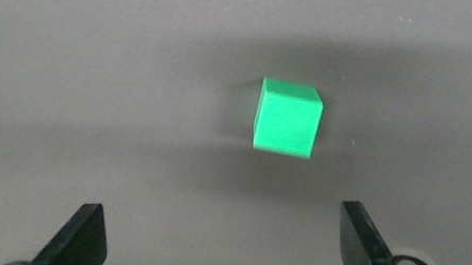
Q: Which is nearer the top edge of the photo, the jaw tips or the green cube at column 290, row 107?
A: the green cube at column 290, row 107
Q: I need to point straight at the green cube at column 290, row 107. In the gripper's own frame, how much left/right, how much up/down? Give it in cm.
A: right by 3.4cm / up by 3.6cm
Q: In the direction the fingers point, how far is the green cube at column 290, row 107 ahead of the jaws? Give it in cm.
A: approx. 8.3cm
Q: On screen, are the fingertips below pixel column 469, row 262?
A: no
